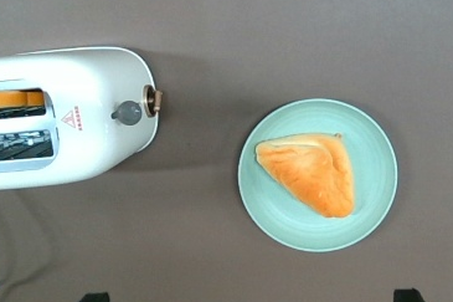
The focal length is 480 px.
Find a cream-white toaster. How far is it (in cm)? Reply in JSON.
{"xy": [88, 147], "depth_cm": 46.2}
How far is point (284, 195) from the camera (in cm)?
62.6
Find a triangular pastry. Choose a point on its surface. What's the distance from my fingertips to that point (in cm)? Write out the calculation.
Where the fingertips would meet: pixel (257, 286), depth ≈ 15.5 cm
Triangular pastry: pixel (310, 173), depth ≈ 57.6 cm
Ahead = object depth − fingertip depth = 57.6 − 15.5 = 42.1 cm
Right of the fingertips ≈ 3.8 cm
Down from the fingertips ≈ 0.9 cm
Total distance = √(ahead² + right² + down²) = √(42.1² + 3.8² + 0.9²) = 42.3 cm
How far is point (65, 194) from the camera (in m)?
0.64
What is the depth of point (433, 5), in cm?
58.3
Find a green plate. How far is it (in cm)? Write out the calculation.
Pixel: (257, 194)
Opposite edges: (237, 175), (397, 175)
Size in the image = 397 − 237 = 160 px
Actual size ≈ 20.3 cm
Distance from the camera = focal length × actual size ÷ size in the image = 480 × 20.3 ÷ 160 = 60.9 cm
